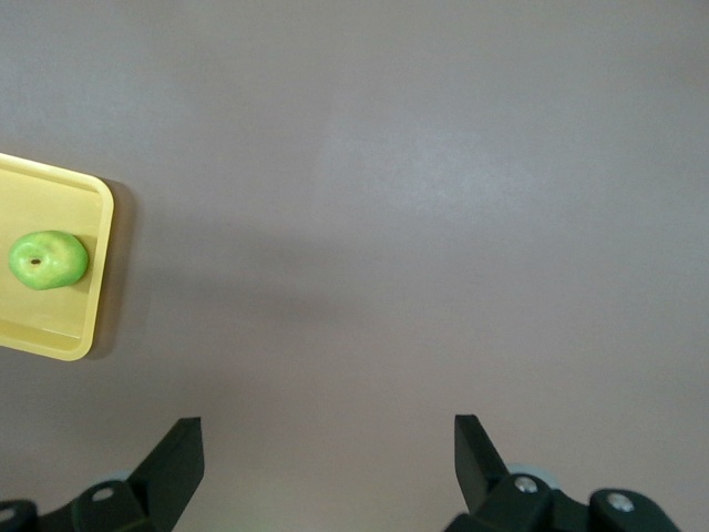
Is it the spot at pixel (646, 147) or the spot at pixel (394, 500) that's closer to the camera?
=> spot at pixel (646, 147)
Is it the apple at (49, 259) or the spot at pixel (401, 504) that's closer to the camera?
=> apple at (49, 259)
Is it the spot at pixel (71, 448) or the spot at pixel (297, 19) that's closer to the camera?
=> spot at pixel (297, 19)
What is the direct line distance between the apple at (49, 259) and the spot at pixel (71, 448), in inches? Number only.
=> 12.4
How far off is the spot at pixel (362, 304) from whoever took this picture, in inches? Number only.
=> 24.0
